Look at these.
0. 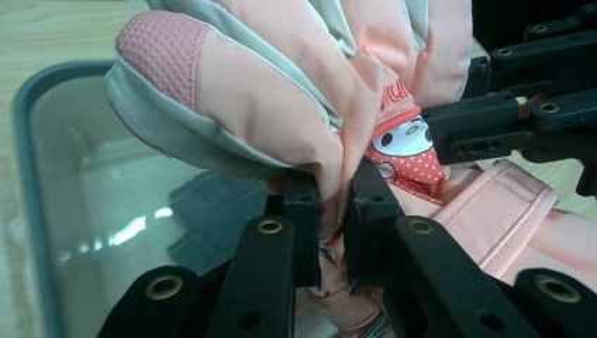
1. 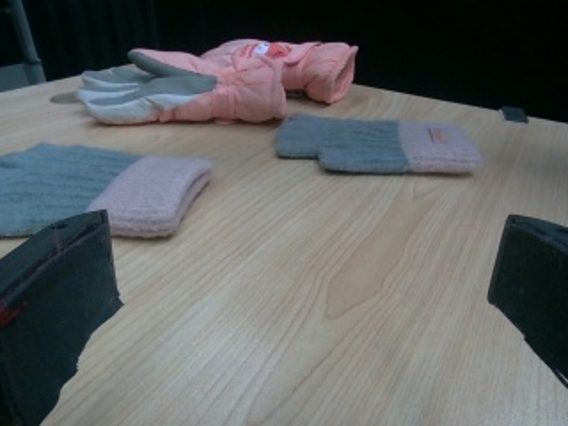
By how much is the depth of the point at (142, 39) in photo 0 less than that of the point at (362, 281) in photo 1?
12 cm
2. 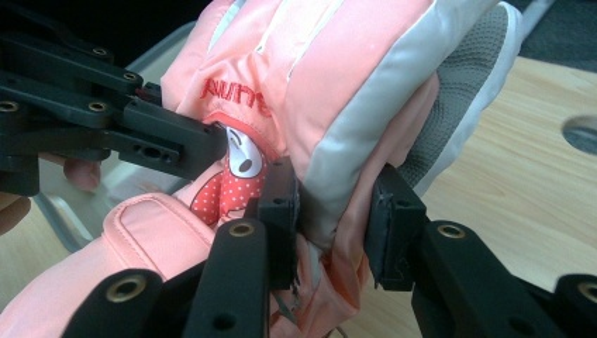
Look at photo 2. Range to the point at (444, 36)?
Approx. 6 cm
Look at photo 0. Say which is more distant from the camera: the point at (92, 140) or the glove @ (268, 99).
The point at (92, 140)
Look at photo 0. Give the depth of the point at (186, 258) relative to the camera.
Approx. 24 cm
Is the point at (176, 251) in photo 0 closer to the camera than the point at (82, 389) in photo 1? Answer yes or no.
No
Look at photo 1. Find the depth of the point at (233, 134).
Approx. 35 cm
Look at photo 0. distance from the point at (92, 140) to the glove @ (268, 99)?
Approx. 24 cm
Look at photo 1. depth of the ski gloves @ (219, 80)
Approx. 37 cm
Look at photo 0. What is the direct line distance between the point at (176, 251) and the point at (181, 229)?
Approx. 2 cm
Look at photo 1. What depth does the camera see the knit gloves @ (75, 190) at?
Approx. 24 cm
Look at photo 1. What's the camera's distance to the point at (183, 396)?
Approx. 14 cm
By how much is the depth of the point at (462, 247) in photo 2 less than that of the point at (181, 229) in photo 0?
19 cm
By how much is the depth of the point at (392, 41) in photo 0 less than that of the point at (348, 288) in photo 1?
10 cm
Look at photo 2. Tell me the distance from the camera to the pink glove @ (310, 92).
Approx. 8 cm
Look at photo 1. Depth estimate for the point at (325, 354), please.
Approx. 16 cm
